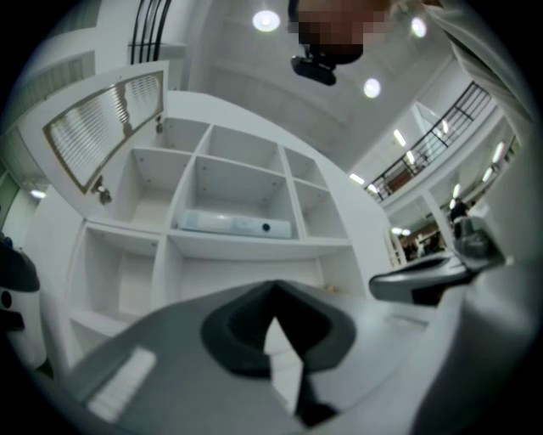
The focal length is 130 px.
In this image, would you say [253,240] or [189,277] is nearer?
[253,240]

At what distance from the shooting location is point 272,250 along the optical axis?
42.6 centimetres

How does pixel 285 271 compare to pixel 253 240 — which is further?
pixel 285 271

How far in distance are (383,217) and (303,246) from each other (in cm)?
221.2

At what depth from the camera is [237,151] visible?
726mm

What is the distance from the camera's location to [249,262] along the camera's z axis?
530 millimetres

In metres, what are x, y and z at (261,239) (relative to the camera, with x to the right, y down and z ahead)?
(-0.030, 0.059, 0.353)

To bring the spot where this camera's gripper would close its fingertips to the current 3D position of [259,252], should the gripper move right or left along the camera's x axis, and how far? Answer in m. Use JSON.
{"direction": "left", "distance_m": 0.055}

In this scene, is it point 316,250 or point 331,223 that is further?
point 331,223

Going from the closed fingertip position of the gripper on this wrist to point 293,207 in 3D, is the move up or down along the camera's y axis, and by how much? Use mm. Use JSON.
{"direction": "up", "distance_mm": 93}

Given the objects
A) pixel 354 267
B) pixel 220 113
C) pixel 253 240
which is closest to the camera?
pixel 253 240

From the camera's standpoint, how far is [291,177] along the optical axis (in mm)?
577

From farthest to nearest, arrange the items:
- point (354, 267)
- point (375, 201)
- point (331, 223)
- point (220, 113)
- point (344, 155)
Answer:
1. point (344, 155)
2. point (375, 201)
3. point (220, 113)
4. point (331, 223)
5. point (354, 267)

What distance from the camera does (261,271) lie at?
536 millimetres

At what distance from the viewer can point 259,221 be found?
0.370 meters

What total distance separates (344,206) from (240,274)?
113.6 cm

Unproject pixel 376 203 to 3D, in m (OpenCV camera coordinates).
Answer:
(1.875, -0.266, 1.933)

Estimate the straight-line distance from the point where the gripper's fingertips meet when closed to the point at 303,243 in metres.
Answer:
0.318

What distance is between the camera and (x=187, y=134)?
1.875ft

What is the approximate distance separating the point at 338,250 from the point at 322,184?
0.391m

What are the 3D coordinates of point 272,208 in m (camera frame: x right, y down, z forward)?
(0.001, -0.049, 0.651)

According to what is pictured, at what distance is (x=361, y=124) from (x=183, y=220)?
6322 millimetres

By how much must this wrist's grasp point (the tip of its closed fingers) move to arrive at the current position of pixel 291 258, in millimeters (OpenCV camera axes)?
(82, 140, 480)

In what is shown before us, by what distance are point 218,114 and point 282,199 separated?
1.398 m

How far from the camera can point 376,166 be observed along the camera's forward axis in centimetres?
425.7

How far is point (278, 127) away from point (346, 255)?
1803mm

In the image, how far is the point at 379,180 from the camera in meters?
3.581
